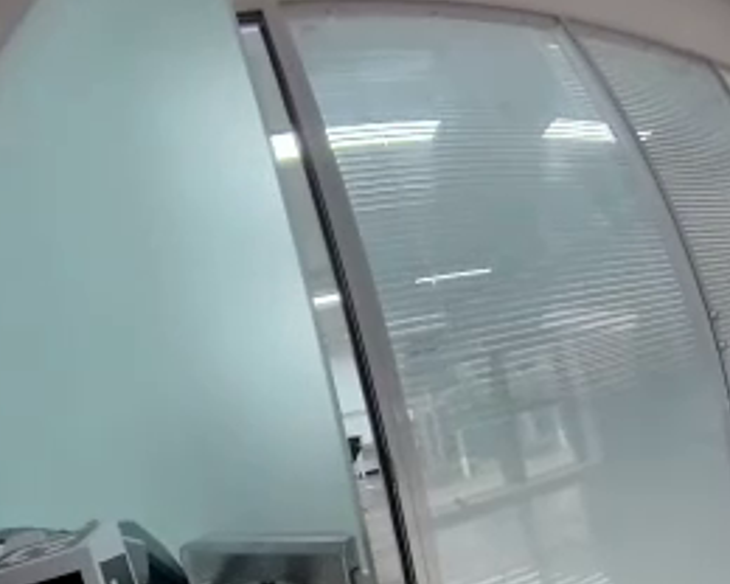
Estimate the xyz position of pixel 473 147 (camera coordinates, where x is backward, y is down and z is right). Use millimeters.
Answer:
(-1183, -394, 298)

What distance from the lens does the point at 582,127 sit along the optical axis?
4.432 ft

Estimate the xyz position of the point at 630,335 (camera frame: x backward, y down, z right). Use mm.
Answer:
(-1124, 95, 731)

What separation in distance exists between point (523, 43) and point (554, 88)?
0.205 metres

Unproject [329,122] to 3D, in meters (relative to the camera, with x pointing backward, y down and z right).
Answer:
(-1.095, -0.440, -0.079)

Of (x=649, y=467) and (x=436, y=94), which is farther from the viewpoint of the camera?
(x=436, y=94)

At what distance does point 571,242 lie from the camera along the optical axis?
1164 mm

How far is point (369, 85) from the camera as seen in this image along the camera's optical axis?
1175 millimetres

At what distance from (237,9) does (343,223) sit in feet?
2.609

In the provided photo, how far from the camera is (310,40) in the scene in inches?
46.95

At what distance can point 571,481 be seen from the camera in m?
0.940

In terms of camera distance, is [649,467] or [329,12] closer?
[649,467]

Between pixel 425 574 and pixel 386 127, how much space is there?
1.065 metres

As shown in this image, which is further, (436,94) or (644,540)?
(436,94)

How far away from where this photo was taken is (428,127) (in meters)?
1.168

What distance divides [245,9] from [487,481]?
143.6 cm

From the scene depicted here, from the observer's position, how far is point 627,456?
1.006 m

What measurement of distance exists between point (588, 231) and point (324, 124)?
0.770m

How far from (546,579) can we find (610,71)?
1701 mm

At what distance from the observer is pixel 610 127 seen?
4.586 ft

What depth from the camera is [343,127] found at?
1099 mm
